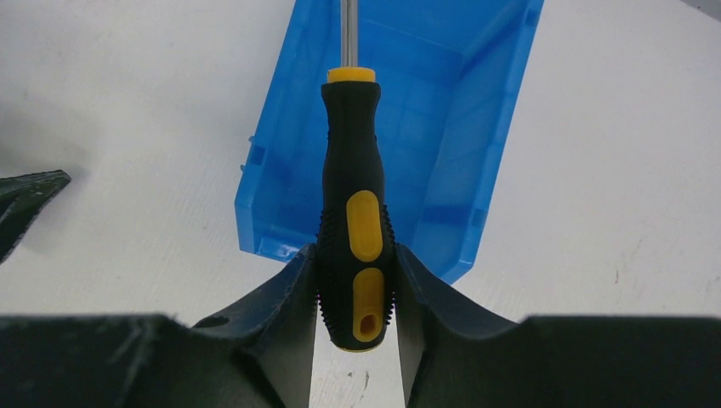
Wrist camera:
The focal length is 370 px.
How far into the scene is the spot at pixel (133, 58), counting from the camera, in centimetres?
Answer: It's roughly 31.6 cm from the lens.
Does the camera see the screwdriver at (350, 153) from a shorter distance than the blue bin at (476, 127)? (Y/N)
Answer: Y.
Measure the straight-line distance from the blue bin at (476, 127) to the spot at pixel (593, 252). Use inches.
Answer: It's about 7.9 in.
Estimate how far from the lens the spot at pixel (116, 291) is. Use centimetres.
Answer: Roughly 30.9 cm.
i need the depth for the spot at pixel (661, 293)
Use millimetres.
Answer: It's about 364 mm away.
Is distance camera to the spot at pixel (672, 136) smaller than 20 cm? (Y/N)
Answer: N.
